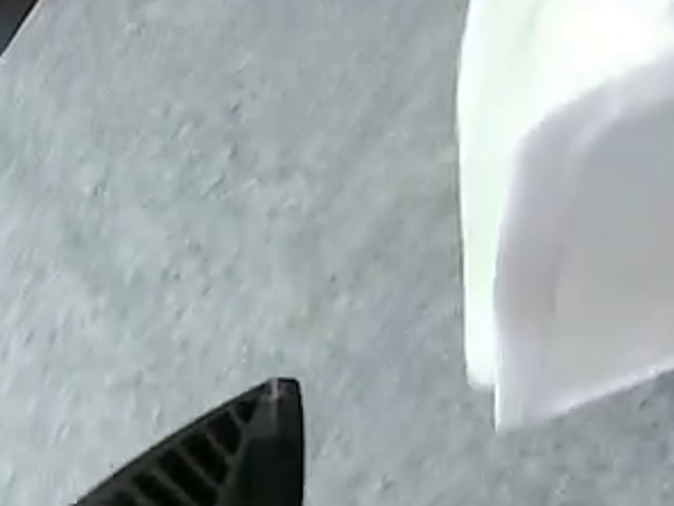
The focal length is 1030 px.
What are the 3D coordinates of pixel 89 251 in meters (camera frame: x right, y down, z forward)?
(-0.111, -0.001, 0.459)

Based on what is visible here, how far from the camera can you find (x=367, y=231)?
0.382m

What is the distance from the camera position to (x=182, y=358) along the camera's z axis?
0.416 meters

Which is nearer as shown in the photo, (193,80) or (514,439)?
(514,439)

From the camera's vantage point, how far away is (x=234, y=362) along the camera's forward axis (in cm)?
40.1

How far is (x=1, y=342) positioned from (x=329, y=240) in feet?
0.596

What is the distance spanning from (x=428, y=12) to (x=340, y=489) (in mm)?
180

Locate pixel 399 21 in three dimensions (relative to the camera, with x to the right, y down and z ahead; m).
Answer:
(0.024, -0.090, 0.397)

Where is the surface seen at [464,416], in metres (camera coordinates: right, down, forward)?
(0.043, 0.055, 0.344)

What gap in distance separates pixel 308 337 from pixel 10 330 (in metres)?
0.167

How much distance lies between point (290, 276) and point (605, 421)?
13.5 cm

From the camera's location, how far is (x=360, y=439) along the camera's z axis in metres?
0.363

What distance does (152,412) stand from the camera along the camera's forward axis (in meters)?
0.418

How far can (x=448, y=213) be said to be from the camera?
0.365 metres

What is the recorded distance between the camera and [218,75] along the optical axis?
0.442 metres

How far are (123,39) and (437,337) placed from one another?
0.224 metres

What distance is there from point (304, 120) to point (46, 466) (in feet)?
0.609

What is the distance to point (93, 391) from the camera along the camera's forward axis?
17.27 inches

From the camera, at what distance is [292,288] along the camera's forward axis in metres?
0.394
